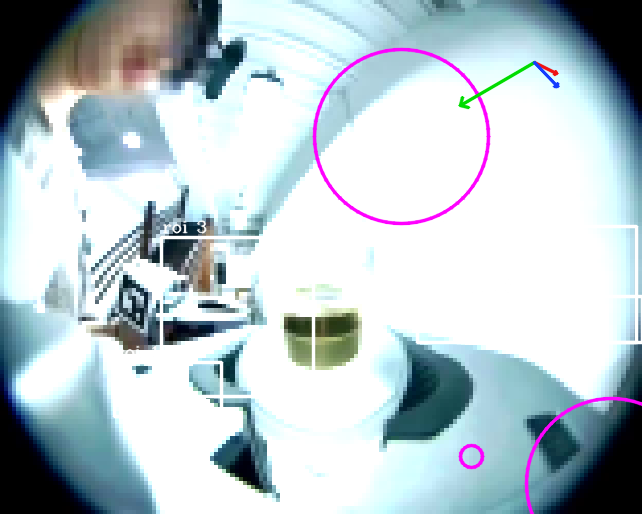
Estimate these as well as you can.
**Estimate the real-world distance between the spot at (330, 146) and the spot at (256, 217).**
That's roughly 10.3 ft.

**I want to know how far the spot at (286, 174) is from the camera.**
It's about 6.6 ft away.

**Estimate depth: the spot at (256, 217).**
11.9 ft.

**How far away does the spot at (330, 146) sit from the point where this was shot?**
About 3.3 ft.

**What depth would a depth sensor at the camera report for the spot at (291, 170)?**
Roughly 5.9 ft from the viewpoint.

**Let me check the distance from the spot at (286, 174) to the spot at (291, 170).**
Approximately 0.8 ft.

